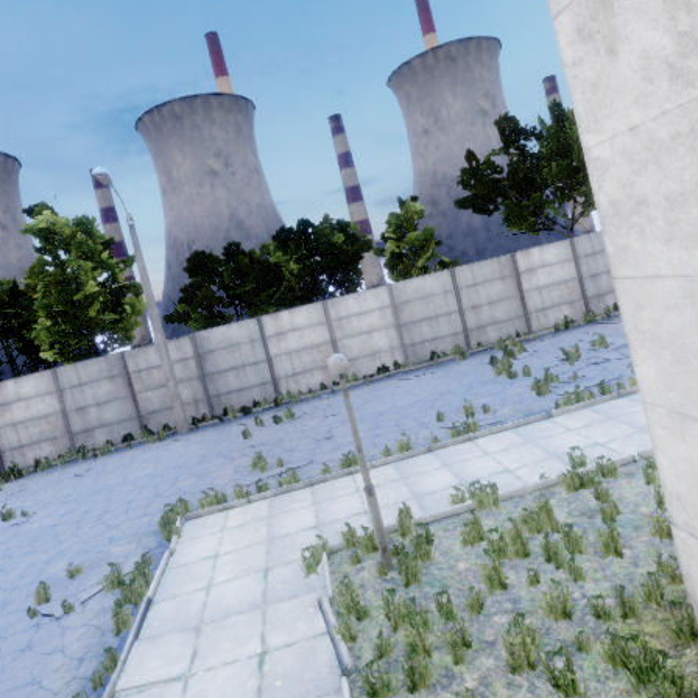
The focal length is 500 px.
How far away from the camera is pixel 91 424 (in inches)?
819

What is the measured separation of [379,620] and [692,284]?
570 cm

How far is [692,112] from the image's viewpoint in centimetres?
377

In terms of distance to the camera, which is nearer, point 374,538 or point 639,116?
point 639,116

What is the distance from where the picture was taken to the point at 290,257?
86.3ft

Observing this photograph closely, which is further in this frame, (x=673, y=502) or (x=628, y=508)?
(x=628, y=508)

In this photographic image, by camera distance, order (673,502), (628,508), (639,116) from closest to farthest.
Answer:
(639,116) < (673,502) < (628,508)

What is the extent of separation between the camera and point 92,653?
8.00 metres

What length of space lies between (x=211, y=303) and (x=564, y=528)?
18.8 metres

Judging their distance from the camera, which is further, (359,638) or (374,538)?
(374,538)

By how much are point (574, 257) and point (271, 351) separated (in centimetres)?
1427

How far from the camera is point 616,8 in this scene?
4.10m

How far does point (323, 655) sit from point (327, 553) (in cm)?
212

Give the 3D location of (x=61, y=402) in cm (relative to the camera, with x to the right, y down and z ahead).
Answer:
(-1194, 212, 2048)

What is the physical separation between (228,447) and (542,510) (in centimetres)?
1097

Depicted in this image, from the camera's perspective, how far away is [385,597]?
7.09 m

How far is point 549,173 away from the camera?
24579mm

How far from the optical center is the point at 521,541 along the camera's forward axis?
807cm

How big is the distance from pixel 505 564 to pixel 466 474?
10.4ft

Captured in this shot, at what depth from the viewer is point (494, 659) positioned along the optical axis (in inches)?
246

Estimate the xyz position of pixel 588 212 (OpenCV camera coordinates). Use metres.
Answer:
(11.70, -6.84, 24.48)

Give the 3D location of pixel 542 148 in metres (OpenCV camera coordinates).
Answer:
(11.17, -11.71, 28.21)

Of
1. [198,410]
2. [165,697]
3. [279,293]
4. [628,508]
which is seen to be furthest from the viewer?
[279,293]
